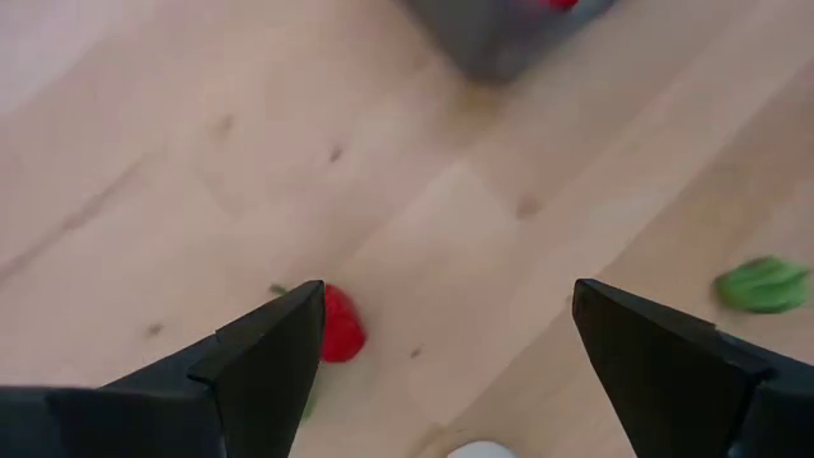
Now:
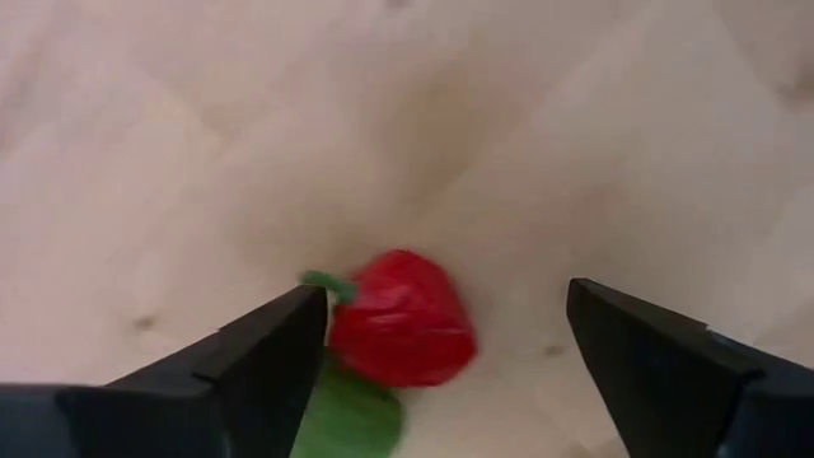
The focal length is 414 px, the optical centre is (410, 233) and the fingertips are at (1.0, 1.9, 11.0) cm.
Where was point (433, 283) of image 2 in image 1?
[343, 302]
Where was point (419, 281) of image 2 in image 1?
[337, 299]
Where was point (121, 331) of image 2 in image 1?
[136, 336]
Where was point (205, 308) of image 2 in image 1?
[198, 319]
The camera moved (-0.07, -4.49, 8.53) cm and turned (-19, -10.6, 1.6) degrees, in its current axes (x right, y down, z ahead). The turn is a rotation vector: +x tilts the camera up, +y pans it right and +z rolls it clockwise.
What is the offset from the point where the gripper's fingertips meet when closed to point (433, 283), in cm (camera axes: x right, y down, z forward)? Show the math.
In image 1: (343, 302)
Lens distortion: small
Corrected for the turn = (343, 302) rotated by (19, 10.6, -1.6) degrees = (421, 164)
Shift in y = 164 - 283 = -119 px
Pixels from centre = 164 - 233 = -69 px
Depth = (focal length · move down - pixels from centre · move ahead) / shift = (414 · (-4.49) - (-69) · 8.53) / (-119) = (-1858.86 - (-588.57)) / (-119) = -1270.29 / (-119) = 10.7 cm
Right of the camera = (x - centre x) · depth / focal length = (433 - 410) · 10.7 / 414 = 0.6 cm
Down from the camera = (y - centre y) · depth / focal length = (283 - 233) · 10.7 / 414 = 1.3 cm
Offset = (right, down, depth) - fingertips = (0.6, 1.3, 10.7) - (1.0, 1.9, 11.0) = (-0.4, -0.6, -0.3) cm
Would the fingertips close on that exact spot? yes
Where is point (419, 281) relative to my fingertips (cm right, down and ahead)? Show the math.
In image 1: (337, 299)
Lens distortion: small
Corrected for the turn = (337, 299) rotated by (19, 10.6, -1.6) degrees = (415, 161)
Shift in y = 161 - 281 = -120 px
Pixels from centre = 161 - 233 = -72 px
Depth = (focal length · move down - pixels from centre · move ahead) / shift = (414 · (-4.49) - (-72) · 8.53) / (-120) = (-1858.86 - (-614.16)) / (-120) = -1244.7 / (-120) = 10.4 cm
Right of the camera = (x - centre x) · depth / focal length = (419 - 410) · 10.4 / 414 = 0.2 cm
Down from the camera = (y - centre y) · depth / focal length = (281 - 233) · 10.4 / 414 = 1.2 cm
Offset = (right, down, depth) - fingertips = (0.2, 1.2, 10.4) - (1.0, 1.9, 11.0) = (-0.8, -0.7, -0.6) cm
Would the fingertips close on that exact spot? yes
